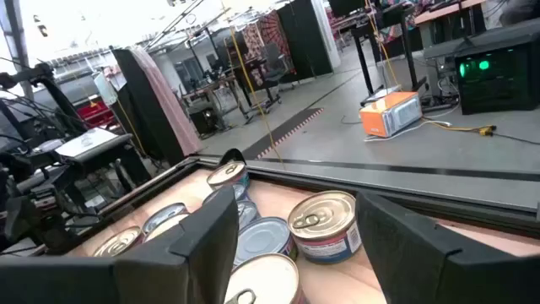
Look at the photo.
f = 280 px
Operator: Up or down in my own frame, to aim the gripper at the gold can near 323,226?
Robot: down
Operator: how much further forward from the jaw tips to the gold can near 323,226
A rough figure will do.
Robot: 16 cm
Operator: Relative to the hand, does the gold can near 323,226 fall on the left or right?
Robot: right
